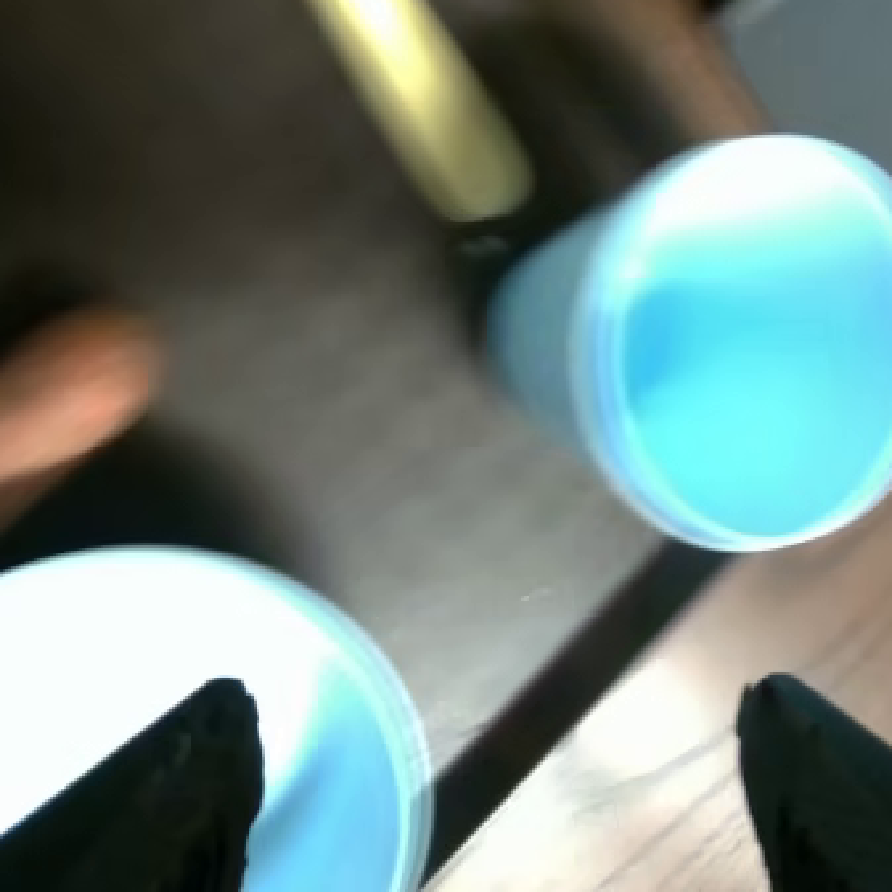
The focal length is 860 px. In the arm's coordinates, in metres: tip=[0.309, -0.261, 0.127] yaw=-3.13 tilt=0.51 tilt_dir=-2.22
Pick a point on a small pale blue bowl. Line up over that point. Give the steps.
Small pale blue bowl: pixel (718, 326)
Going straight down, the gripper lands at: (321, 521)
Gap right in the image ≈ 0.092 m
Gap up in the image ≈ 0.050 m
Image right, in the arm's axes = (cos(yaw), sin(yaw)) = (cos(-3.13), sin(-3.13)) = (-1.000, -0.012)
Image up, in the arm's axes = (-sin(yaw), cos(yaw)) = (0.012, -1.000)
Move = gap right × image right + gap up × image up = 0.092 × (-1.000, -0.012) + 0.050 × (0.012, -1.000) = (-0.091, -0.051) m
New position = tip + move = (0.309, -0.261) + (-0.091, -0.051) = (0.218, -0.312) m
Length of the move = √((-0.091)² + (-0.051)²) = 0.104 m
Lined up already (within 0.02 m)? 0.104 ≥ 0.02, so no
